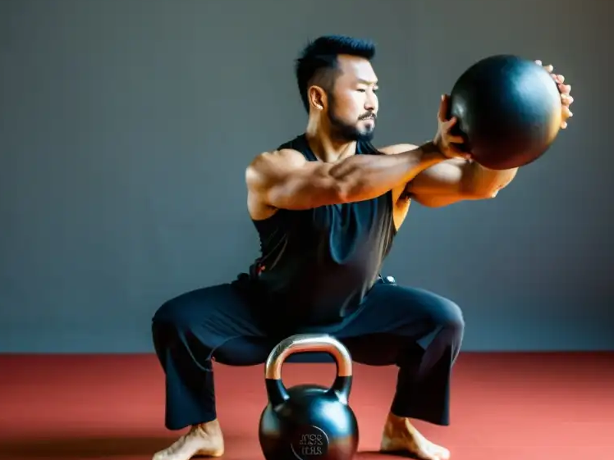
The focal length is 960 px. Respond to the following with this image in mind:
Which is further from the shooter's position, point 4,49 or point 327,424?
point 4,49

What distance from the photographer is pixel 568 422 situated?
3217 millimetres

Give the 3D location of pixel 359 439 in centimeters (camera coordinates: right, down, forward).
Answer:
(16, 63, 290)

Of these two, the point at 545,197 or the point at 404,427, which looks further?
the point at 545,197

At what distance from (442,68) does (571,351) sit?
4.90 ft

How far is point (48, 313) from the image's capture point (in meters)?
4.73

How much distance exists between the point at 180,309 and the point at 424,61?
2361mm

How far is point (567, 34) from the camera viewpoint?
4.56m

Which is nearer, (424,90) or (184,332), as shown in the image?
(184,332)

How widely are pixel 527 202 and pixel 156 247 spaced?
71.4 inches

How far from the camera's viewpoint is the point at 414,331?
2.70 metres

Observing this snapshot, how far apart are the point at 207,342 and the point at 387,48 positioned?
7.74ft

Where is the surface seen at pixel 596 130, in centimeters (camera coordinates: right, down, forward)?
(139, -48, 457)

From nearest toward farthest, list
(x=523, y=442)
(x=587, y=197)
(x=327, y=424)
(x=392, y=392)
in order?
1. (x=327, y=424)
2. (x=523, y=442)
3. (x=392, y=392)
4. (x=587, y=197)

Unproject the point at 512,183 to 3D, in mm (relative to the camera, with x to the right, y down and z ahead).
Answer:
(989, -225, 4591)

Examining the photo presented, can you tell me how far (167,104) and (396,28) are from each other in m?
1.16

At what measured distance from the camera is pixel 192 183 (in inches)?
184

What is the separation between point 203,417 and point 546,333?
2371 mm

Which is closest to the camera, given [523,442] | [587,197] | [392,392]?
[523,442]

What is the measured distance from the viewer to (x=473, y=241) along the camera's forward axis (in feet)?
15.3

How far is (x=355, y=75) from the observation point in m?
2.73

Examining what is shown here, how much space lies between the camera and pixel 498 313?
4.64m

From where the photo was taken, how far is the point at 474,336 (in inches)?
183
